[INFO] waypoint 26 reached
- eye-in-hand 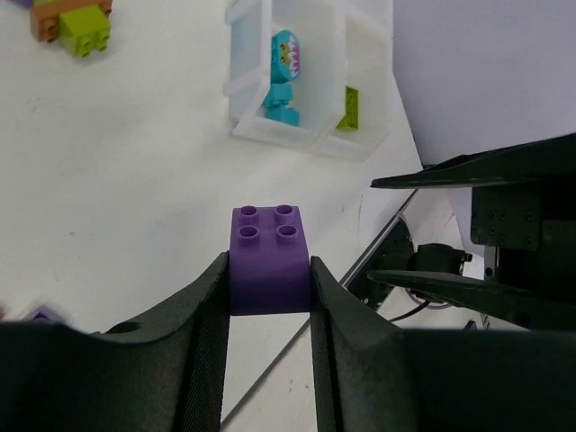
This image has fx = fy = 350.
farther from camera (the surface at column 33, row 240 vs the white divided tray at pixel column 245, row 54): the white divided tray at pixel column 245, row 54
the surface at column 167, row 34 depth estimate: 14.6 inches
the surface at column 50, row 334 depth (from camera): 1.5 inches
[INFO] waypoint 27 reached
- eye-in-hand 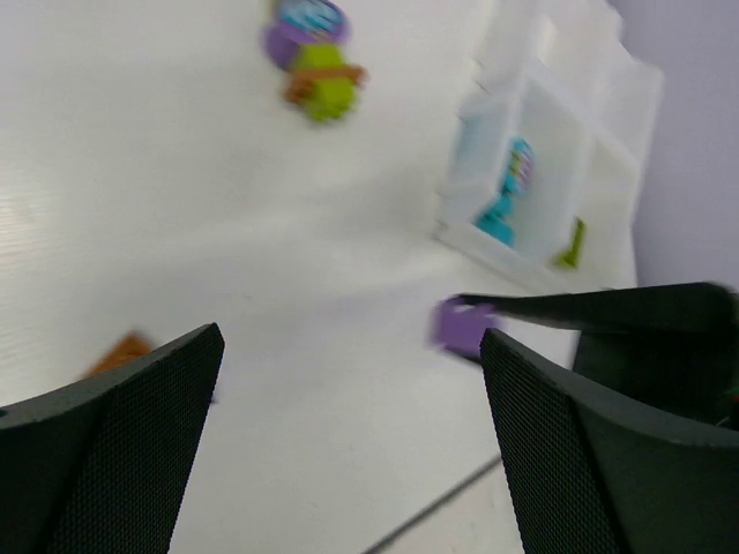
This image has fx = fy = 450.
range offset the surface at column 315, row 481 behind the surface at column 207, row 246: 2.4 inches
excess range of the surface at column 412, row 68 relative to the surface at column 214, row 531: 3.4 inches
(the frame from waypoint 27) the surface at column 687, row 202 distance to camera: 25.5 inches
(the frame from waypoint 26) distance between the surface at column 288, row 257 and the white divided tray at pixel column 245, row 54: 13.0 inches
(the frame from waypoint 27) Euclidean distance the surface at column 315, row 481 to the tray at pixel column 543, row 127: 17.4 inches
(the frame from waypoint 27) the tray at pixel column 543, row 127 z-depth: 19.9 inches
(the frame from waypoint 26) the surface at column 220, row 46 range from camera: 16.3 inches
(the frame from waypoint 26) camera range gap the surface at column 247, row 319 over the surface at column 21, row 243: 6.1 inches
